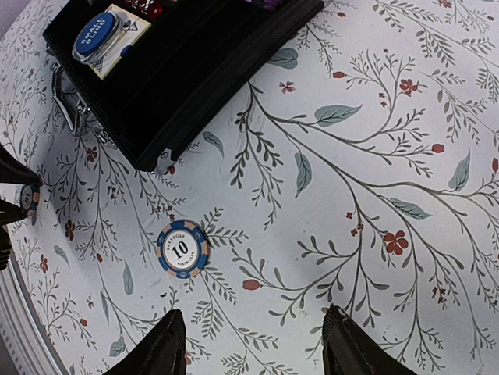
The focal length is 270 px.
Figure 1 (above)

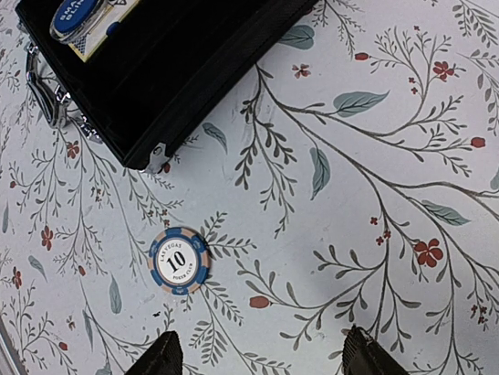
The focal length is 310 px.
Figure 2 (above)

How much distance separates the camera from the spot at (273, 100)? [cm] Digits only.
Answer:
17.6
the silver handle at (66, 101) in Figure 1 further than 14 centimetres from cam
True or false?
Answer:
True.
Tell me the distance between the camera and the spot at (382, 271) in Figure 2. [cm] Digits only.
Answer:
14.6
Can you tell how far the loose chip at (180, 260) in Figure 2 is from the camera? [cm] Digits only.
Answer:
17.3
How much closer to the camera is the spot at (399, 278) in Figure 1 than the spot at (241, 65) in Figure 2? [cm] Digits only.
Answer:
3.6
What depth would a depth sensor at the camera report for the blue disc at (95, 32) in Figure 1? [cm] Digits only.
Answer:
18.9
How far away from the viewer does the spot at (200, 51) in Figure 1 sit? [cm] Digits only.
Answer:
18.4
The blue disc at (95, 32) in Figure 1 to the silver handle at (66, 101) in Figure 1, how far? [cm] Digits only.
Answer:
8.8
